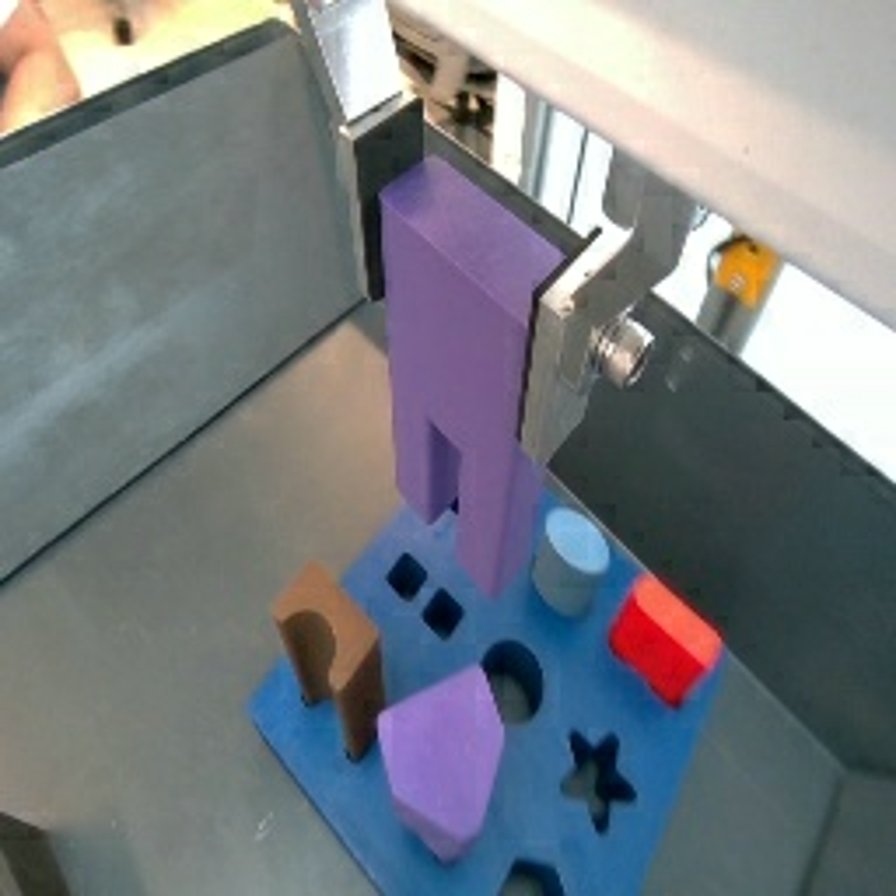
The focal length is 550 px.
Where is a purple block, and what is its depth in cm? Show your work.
Position in the image: (442, 743)
Edge pixels: (388, 787), (498, 750)
Apparent size = √((498 − 388)² + (787 − 750)²) = 116 px
Physical size ≈ 4.9 cm
Distance from the camera = focal length × physical size / apparent size = 550 × 4.9 / 116 = 23.2 cm
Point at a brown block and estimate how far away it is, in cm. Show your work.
Position in the image: (330, 642)
Edge pixels: (304, 571), (370, 740)
Apparent size = √((370 − 304)² + (740 − 571)²) = 181 px
Physical size ≈ 9.8 cm
Distance from the camera = focal length × physical size / apparent size = 550 × 9.8 / 181 = 29.8 cm
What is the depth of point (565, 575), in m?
0.35
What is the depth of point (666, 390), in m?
0.40
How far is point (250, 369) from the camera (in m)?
0.52
